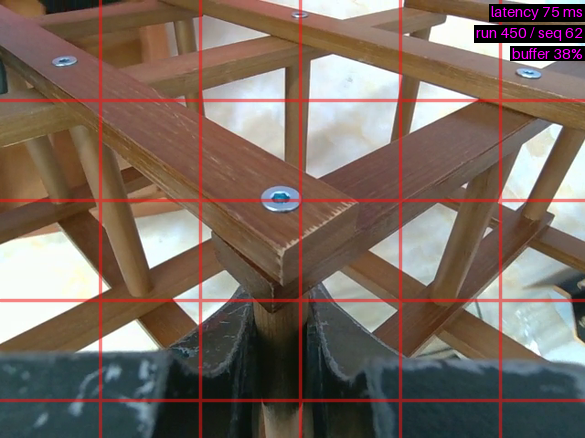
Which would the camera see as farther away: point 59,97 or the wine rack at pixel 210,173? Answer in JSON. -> {"estimate": "point 59,97"}
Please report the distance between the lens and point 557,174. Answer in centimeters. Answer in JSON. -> {"estimate_cm": 22.1}
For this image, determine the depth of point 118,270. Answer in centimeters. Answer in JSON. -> {"estimate_cm": 21.8}
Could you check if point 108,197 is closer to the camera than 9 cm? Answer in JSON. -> {"estimate": false}
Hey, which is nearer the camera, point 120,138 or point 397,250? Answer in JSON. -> {"estimate": "point 120,138"}
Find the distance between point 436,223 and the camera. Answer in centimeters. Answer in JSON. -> {"estimate_cm": 33.1}
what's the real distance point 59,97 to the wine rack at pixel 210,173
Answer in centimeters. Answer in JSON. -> {"estimate_cm": 7.2}
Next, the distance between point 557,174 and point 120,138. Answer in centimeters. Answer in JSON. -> {"estimate_cm": 22.8}
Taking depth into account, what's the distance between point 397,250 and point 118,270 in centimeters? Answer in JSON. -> {"estimate_cm": 21.6}
